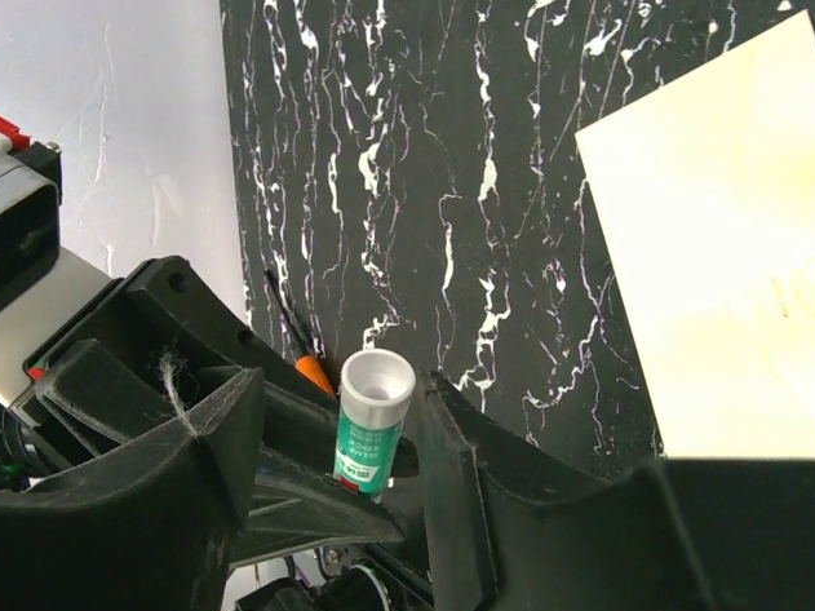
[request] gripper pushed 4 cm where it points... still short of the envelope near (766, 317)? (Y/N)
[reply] Y.
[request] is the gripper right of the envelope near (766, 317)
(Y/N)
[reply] N.
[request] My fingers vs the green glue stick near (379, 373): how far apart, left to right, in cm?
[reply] Right: 1.1 cm.
